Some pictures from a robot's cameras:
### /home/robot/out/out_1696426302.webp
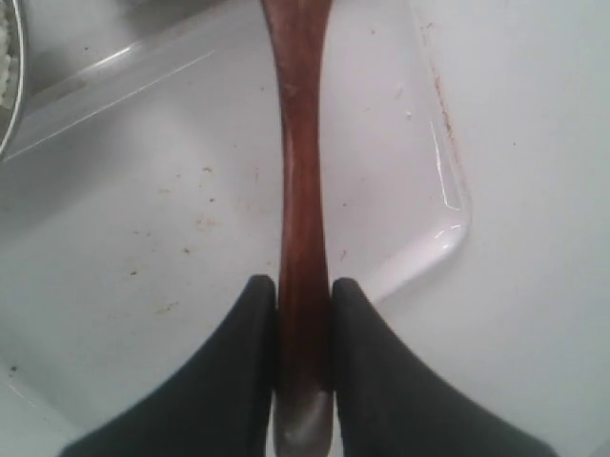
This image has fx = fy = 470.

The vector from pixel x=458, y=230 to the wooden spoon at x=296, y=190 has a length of 246 millimetres.
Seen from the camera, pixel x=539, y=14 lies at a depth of 301 millimetres.
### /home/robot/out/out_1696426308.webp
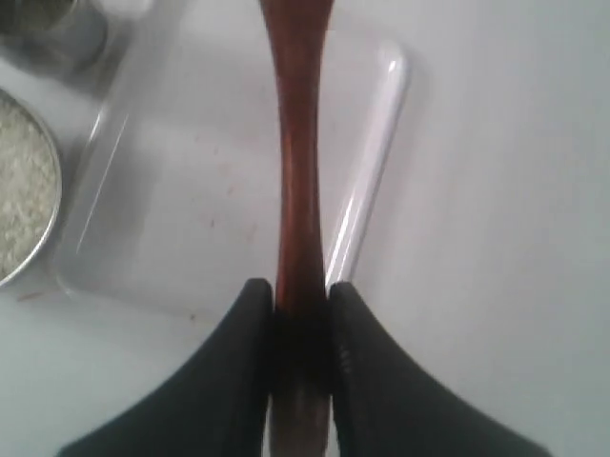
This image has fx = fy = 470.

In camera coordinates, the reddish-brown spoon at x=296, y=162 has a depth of 109 millimetres.
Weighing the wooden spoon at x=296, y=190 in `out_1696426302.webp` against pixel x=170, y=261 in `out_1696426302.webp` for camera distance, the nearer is the wooden spoon at x=296, y=190 in `out_1696426302.webp`.
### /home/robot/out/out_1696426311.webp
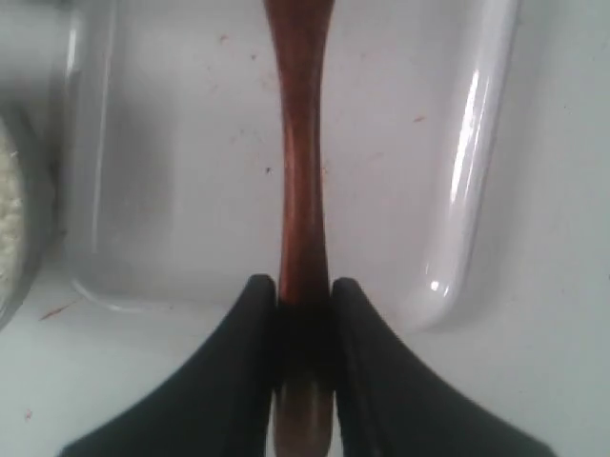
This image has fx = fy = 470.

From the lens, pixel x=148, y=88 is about 237 millimetres away.
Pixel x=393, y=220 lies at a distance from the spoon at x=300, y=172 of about 149 millimetres.
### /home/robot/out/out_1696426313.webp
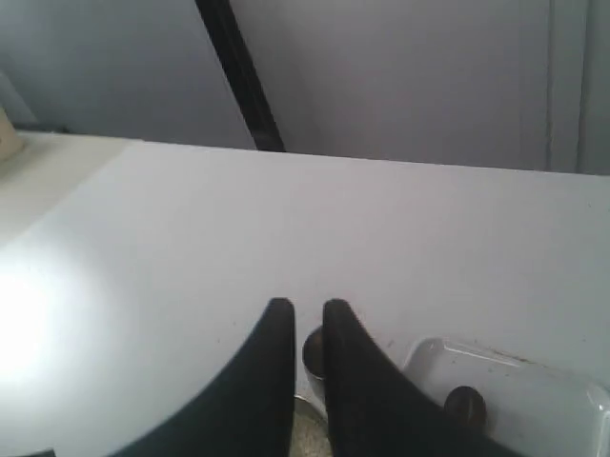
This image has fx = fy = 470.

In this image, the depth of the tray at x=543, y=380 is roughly 482 millimetres.
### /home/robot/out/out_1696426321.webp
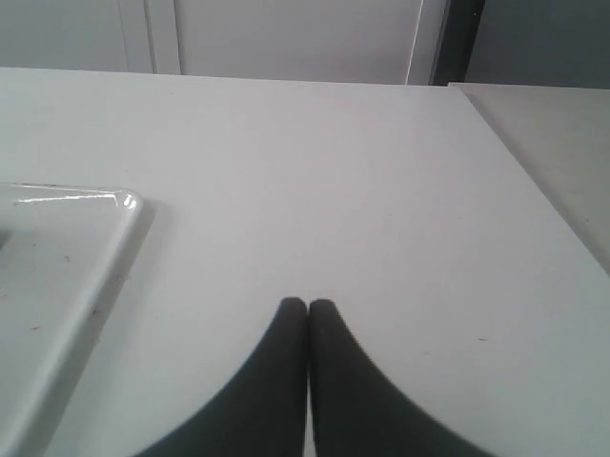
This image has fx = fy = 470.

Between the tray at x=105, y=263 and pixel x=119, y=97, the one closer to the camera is the tray at x=105, y=263.
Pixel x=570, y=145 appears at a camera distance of 617 millimetres.
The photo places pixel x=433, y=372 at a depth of 311 millimetres.
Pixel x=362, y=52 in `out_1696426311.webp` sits 240 millimetres from the camera.
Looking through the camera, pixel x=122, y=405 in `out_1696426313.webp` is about 635 millimetres away.
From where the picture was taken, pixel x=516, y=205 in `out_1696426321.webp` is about 489 millimetres away.
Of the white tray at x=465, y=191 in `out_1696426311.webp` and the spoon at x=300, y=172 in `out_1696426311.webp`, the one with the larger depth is the white tray.
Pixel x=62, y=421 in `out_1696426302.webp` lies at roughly 250 millimetres from the camera.
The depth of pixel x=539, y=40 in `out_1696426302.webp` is 307 millimetres.
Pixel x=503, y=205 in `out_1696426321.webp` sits 488 millimetres from the camera.
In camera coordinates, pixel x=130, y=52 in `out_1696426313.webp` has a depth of 1488 millimetres.
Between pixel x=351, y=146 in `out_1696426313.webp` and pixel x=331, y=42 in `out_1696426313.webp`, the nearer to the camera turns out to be pixel x=331, y=42 in `out_1696426313.webp`.
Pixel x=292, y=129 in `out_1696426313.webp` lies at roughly 1397 millimetres from the camera.
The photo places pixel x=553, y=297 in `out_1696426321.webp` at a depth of 376 millimetres.
